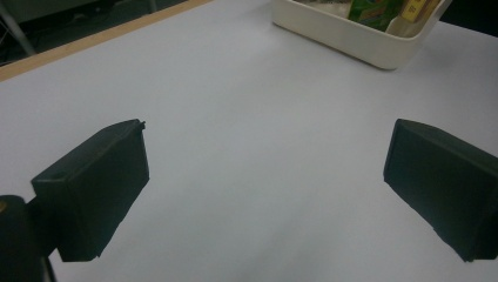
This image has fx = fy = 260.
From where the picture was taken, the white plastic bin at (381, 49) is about 32.3 cm away.
